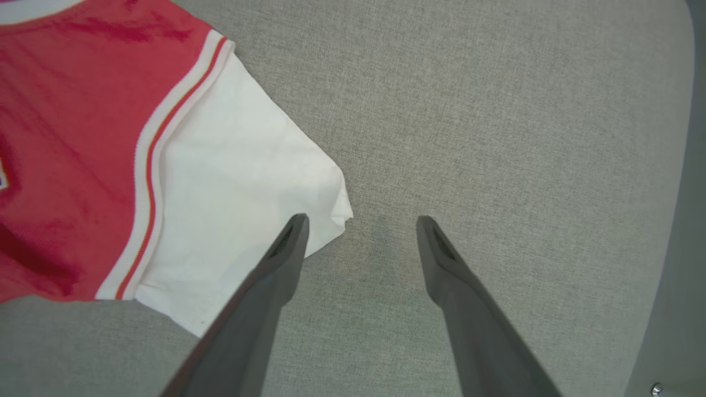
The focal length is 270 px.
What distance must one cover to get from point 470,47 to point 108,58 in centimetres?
22.4

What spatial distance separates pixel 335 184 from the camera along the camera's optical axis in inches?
6.46

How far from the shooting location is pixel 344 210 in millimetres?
166

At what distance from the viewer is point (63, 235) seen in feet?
0.493

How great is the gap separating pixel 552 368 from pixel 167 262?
0.903 feet

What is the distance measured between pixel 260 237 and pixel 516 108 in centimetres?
19.0

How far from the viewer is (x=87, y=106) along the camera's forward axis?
147 millimetres

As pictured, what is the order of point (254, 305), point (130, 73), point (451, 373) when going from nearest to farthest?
point (254, 305) < point (130, 73) < point (451, 373)

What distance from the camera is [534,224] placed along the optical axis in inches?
7.40

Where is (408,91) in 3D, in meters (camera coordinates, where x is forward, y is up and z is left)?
(0.174, 0.068, -0.036)

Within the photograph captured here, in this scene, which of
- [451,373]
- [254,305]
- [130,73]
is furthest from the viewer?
[451,373]

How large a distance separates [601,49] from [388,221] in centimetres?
21.2

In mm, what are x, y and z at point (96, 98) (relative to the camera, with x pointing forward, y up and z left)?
(148, 56, 145)

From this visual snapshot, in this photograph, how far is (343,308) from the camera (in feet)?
0.564

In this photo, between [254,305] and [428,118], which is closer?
[254,305]

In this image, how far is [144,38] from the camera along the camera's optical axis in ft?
0.500

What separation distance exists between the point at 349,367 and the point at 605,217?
0.703 ft

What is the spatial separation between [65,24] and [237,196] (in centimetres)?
14.3

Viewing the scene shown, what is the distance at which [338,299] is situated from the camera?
0.562 feet

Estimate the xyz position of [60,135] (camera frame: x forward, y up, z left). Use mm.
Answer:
(147, 35, 167)

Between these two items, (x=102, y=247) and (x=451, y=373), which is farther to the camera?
(x=451, y=373)

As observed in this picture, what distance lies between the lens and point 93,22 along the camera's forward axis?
0.490 feet
